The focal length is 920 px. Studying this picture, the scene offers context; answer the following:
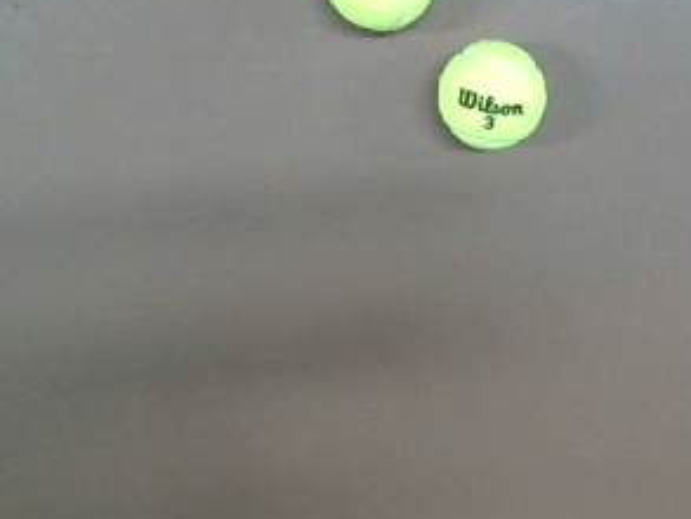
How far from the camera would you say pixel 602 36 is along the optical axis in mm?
578

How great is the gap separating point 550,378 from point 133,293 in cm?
30.0

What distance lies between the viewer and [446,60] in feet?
1.965

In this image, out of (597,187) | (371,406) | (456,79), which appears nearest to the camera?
(456,79)

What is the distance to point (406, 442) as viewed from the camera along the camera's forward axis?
26.30 inches

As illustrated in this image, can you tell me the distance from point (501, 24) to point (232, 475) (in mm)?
377

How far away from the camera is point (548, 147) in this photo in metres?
0.602

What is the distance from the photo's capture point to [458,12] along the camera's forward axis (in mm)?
590

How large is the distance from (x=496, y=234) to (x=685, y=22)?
18.9 cm

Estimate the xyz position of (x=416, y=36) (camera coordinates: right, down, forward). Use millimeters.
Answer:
(47, -147, 598)

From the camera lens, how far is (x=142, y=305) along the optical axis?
67.3 cm

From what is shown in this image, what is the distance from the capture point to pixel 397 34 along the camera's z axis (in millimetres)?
599

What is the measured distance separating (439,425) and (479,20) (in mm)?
287

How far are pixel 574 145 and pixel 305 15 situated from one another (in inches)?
7.77

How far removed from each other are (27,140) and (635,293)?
16.88 inches

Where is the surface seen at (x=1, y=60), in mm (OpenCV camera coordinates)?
(-225, -133, 645)

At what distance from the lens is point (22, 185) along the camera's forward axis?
665 mm

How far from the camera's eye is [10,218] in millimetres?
672

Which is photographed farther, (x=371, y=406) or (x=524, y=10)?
(x=371, y=406)

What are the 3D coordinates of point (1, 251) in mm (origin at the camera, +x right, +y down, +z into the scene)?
(-235, -6, 679)

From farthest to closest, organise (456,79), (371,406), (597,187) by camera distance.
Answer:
(371,406) > (597,187) > (456,79)
